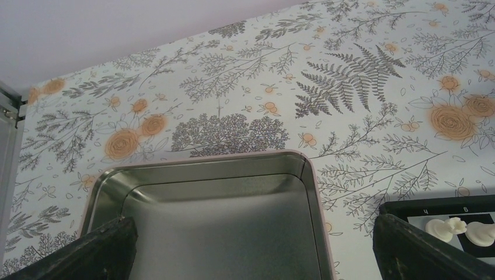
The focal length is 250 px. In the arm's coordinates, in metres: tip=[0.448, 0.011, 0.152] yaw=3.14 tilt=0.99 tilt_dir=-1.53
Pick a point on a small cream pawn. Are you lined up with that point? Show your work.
Small cream pawn: at (480, 233)
Going straight down, the gripper lands at: (267, 265)
Error right in the image: about 0.165 m
Error up in the image: about 0.018 m
Image right, in the arm's axes = (cos(yaw), sin(yaw)) = (cos(3.14), sin(3.14)) = (-1.000, 0.002)
Image up, in the arm's axes = (-sin(yaw), cos(yaw)) = (-0.002, -1.000)
Move = error right * image right + error up * image up = 0.165 * (-1.000, 0.002) + 0.018 * (-0.002, -1.000) = (-0.165, -0.018) m
Goal = tip + move = (0.448, 0.011) + (-0.165, -0.018) = (0.283, -0.007) m
Length of the move = sqrt((-0.165)^2 + (-0.018)^2) = 0.166 m
Lined up (within 0.02 m)? 0.166 >= 0.02, so no
